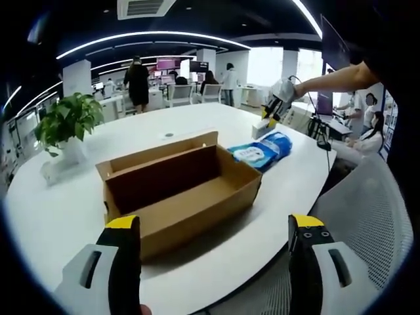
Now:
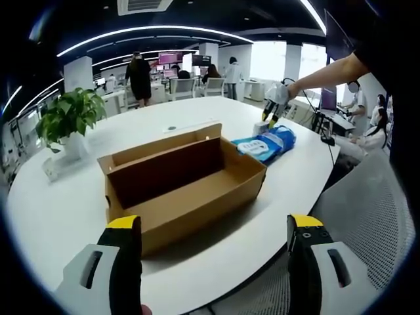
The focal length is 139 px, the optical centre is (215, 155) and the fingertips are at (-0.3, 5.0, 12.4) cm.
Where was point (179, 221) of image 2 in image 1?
[177, 227]
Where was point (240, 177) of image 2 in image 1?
[236, 184]
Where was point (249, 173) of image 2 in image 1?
[245, 180]
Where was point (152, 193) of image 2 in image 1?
[150, 199]
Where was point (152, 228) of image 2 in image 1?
[150, 234]
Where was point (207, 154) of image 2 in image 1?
[204, 161]
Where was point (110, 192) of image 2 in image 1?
[108, 198]
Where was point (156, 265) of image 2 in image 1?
[155, 269]
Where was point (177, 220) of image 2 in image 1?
[175, 225]
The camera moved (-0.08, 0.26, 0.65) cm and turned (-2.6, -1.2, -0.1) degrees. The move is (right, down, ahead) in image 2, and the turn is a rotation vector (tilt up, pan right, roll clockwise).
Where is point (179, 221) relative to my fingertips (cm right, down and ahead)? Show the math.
In image 1: (177, 227)
Lens distortion: too large to triangulate
Estimated depth ~ 17.0 cm
Right of the camera ~ -4.8 cm
Down from the camera ~ 8.9 cm
From the fingertips = (right, down, depth) - fingertips = (-4.8, 8.9, 17.0) - (-0.3, 5.0, 12.4) = (-4.5, 3.9, 4.6) cm
Between the fingers? no
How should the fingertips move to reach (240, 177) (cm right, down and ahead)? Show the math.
In image 1: (236, 184)
Lens distortion: small
With the camera's turn undone = (236, 184) rotated by (2.6, 1.2, 0.1) degrees = (239, 178)
Disparity in x = 239 - 240 = -1 px, too small to triangulate
Estimated depth ~ 33.4 cm
Right of the camera ~ 6.2 cm
Down from the camera ~ 5.3 cm
From the fingertips = (right, down, depth) - fingertips = (6.2, 5.3, 33.4) - (-0.3, 5.0, 12.4) = (6.5, 0.3, 21.0) cm
Between the fingers? no
